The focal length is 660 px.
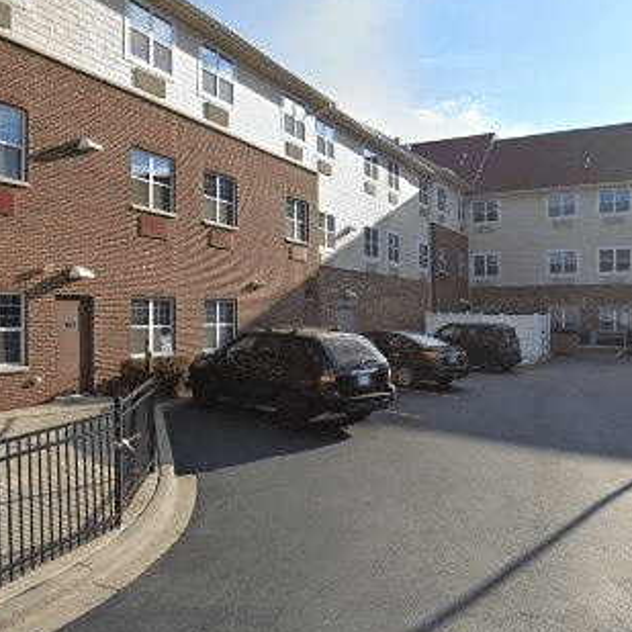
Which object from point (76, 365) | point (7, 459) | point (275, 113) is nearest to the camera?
point (7, 459)

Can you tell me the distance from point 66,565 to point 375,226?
2569 cm

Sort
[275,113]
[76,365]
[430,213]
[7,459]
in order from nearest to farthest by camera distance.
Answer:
[7,459] < [76,365] < [275,113] < [430,213]

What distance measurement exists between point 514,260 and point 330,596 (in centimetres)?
3916

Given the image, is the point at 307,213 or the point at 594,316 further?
the point at 594,316

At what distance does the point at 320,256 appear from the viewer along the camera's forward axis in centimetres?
2450

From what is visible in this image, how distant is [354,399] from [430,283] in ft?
84.9

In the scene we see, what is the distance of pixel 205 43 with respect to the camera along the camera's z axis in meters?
18.2

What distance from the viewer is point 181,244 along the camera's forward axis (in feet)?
55.5

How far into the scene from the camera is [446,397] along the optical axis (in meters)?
16.5

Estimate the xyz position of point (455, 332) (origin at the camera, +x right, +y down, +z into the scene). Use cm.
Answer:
(510, 59, 2506)

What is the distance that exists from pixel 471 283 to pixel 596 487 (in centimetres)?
3512

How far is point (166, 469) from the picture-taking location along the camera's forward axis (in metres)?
8.35

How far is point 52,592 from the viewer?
4778mm

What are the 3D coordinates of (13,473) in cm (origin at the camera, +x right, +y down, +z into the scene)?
(-376, 194, 793)

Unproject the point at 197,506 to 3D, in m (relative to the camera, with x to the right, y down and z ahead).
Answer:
(-1.34, 2.12, 7.31)

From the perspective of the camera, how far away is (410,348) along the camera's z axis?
18109 millimetres

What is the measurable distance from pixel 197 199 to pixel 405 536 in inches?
514

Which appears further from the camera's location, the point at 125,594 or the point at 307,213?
the point at 307,213

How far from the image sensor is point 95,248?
14017 millimetres

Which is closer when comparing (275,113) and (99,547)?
(99,547)

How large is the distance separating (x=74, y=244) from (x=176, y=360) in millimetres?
3653

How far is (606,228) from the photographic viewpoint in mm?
40037
